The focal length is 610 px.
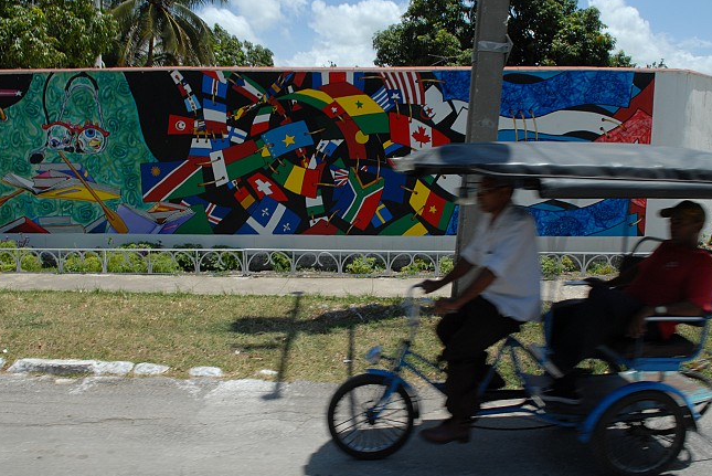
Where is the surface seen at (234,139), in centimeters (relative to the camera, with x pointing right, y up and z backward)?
(-212, 172, -1070)

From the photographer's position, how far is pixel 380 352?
391 centimetres

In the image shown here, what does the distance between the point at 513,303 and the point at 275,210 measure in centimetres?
756

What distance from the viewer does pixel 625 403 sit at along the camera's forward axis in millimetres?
3640

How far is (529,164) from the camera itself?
11.5 ft

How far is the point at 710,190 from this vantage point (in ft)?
12.6

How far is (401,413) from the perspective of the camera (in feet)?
12.9

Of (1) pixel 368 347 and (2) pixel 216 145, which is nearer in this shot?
(1) pixel 368 347

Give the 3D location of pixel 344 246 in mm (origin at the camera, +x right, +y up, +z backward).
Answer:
(-194, -155, -10767)

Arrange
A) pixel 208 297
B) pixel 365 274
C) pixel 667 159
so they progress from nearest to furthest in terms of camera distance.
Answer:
pixel 667 159
pixel 208 297
pixel 365 274

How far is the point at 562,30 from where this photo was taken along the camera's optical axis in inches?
729

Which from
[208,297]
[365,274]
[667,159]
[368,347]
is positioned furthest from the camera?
[365,274]

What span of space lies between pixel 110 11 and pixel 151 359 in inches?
811

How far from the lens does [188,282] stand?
9.32 meters

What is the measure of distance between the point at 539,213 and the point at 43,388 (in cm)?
810

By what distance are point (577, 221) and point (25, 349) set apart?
8588 millimetres

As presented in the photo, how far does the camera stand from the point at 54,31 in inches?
537

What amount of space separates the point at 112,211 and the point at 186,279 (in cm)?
257

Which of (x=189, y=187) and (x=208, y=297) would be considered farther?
(x=189, y=187)

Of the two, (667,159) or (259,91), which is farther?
(259,91)

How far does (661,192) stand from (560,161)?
32.2 inches

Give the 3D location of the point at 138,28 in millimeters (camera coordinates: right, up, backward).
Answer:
(-8373, 8075, -23573)

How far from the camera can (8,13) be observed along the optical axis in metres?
12.4
